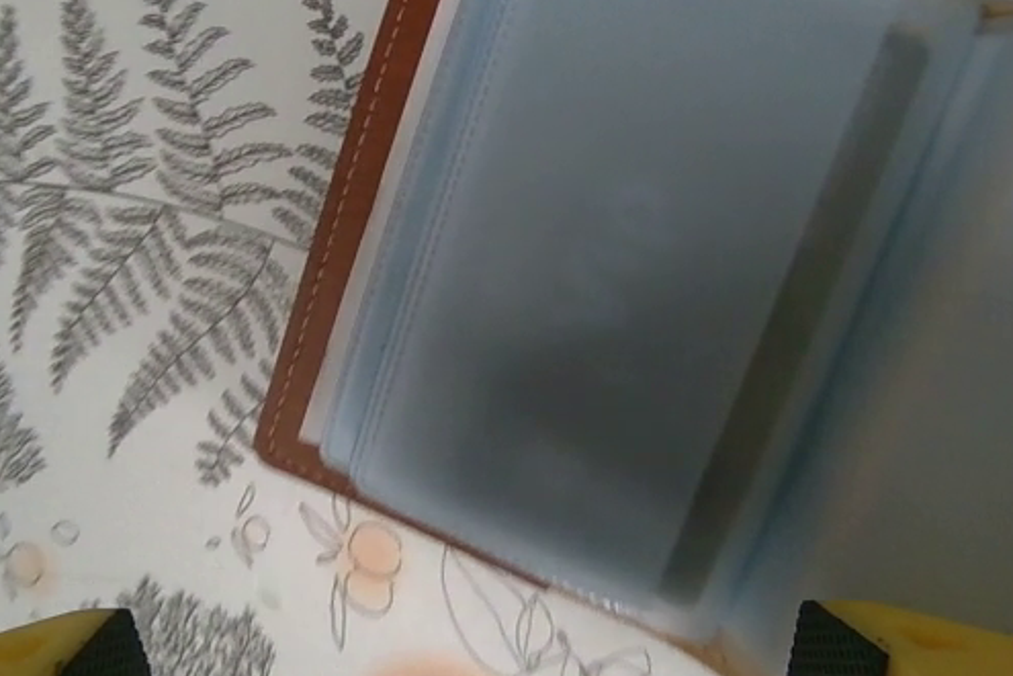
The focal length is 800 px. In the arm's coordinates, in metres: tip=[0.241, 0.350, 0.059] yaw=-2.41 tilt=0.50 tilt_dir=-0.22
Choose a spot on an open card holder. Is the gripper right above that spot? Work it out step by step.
Open card holder: at (619, 257)
Spot straight below the gripper: (531, 557)
Error right in the image ≈ 0.013 m
Error up in the image ≈ 0.046 m
Image right, in the arm's axes = (cos(yaw), sin(yaw)) = (cos(-2.41), sin(-2.41)) = (-0.744, -0.668)
Image up, in the arm's axes = (-sin(yaw), cos(yaw)) = (0.668, -0.744)
Move = error right · image right + error up · image up = 0.013 · (-0.744, -0.668) + 0.046 · (0.668, -0.744) = (0.021, -0.043) m
Goal = tip + move = (0.241, 0.350) + (0.021, -0.043) = (0.262, 0.307) m
Length of the move = √(0.021² + (-0.043)²) = 0.048 m
Lined up (within 0.02 m)? 0.048 ≥ 0.02, so no
